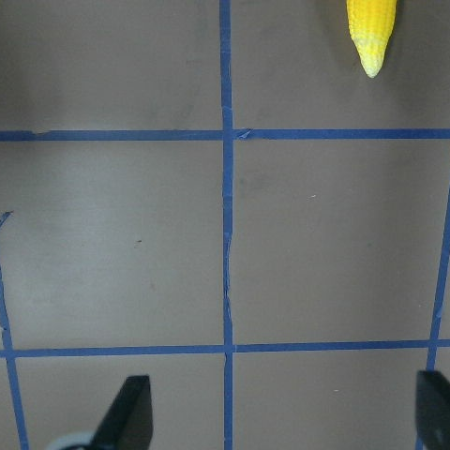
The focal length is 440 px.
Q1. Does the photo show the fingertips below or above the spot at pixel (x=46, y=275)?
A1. Below

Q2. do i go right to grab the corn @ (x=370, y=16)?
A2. Yes

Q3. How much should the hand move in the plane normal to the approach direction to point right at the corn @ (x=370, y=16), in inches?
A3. Right: 3.5in, up: 8.4in

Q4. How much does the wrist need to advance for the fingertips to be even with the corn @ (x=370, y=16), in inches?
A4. About 9.1in

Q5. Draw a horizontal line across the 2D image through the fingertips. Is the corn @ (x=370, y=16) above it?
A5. Yes

